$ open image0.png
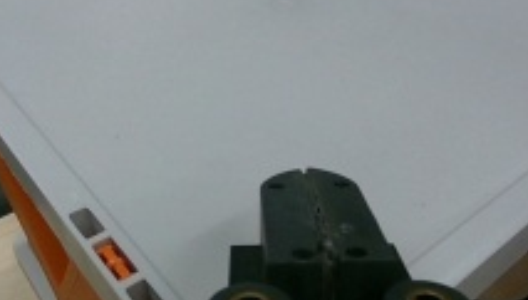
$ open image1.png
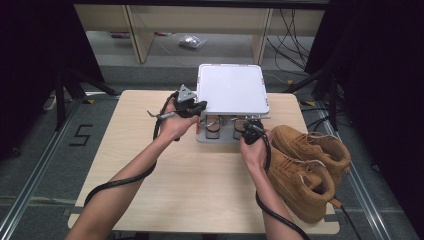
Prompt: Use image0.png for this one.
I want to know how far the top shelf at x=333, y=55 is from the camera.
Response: about 18.2 cm

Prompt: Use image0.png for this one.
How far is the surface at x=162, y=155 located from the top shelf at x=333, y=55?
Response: about 7.8 cm

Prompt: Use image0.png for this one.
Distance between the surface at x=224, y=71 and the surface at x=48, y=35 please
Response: about 6.9 cm

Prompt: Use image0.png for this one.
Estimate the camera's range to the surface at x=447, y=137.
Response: about 13.5 cm

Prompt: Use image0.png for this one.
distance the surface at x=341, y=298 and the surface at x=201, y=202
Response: about 4.3 cm

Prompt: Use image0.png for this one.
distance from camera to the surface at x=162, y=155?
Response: about 12.9 cm

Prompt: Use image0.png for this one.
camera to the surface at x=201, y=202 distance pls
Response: about 10.9 cm

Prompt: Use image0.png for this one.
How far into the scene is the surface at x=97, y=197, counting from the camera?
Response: about 11.0 cm

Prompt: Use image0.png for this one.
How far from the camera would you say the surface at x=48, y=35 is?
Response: about 19.5 cm

